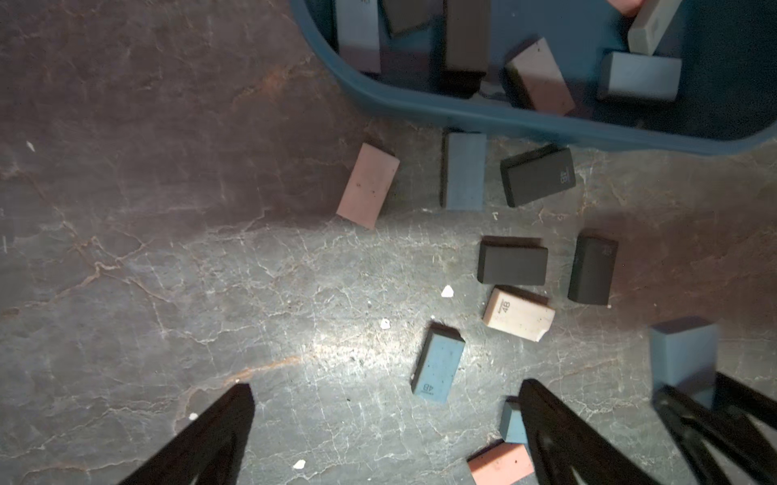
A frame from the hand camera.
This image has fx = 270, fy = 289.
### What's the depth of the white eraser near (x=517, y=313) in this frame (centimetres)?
18.8 cm

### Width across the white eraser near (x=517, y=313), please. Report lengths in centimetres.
2.5 cm

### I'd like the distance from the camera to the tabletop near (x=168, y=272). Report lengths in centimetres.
17.3 cm

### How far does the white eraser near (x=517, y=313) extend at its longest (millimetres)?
47 mm

